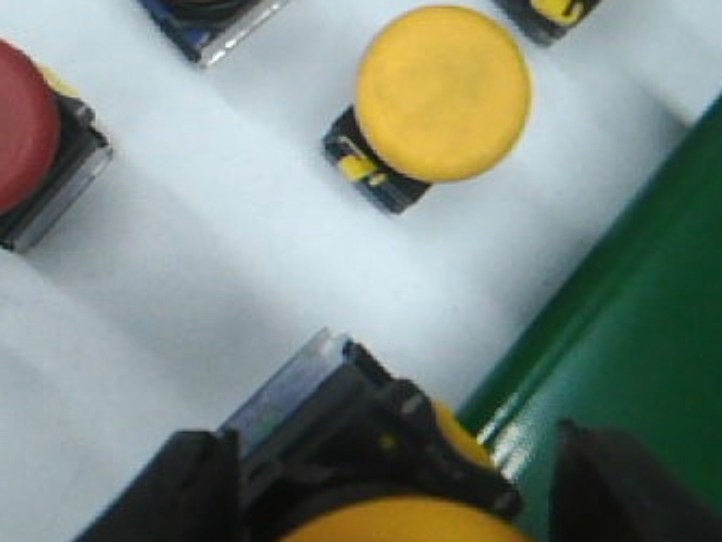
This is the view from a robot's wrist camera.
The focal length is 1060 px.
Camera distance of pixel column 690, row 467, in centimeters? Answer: approximately 23.2 cm
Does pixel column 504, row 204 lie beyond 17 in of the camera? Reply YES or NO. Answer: NO
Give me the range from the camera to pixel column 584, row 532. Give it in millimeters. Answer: approximately 115 mm
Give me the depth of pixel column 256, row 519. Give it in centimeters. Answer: approximately 13.4 cm
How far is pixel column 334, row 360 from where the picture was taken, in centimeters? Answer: approximately 15.8 cm
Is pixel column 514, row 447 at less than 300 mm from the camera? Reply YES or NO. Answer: YES
